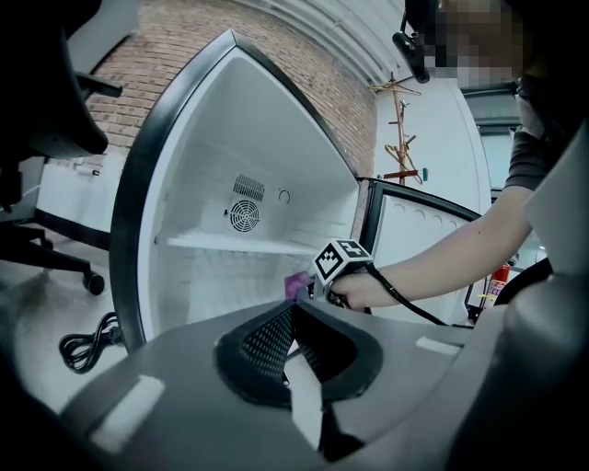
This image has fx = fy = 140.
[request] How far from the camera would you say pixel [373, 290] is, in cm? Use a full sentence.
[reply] Pixel [373, 290] is at a depth of 19.5 centimeters.
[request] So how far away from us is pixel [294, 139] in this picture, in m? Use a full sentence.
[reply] From the lens, pixel [294, 139] is about 0.215 meters away.
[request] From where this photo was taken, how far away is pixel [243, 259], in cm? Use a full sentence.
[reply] The range from the camera to pixel [243, 259] is 37.1 centimeters.
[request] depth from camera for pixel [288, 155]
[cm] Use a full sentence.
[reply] Relative to the camera, pixel [288, 155] sits at a depth of 27.0 centimeters.
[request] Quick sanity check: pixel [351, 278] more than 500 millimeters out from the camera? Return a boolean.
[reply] False
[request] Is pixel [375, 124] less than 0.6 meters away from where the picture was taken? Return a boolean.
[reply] False
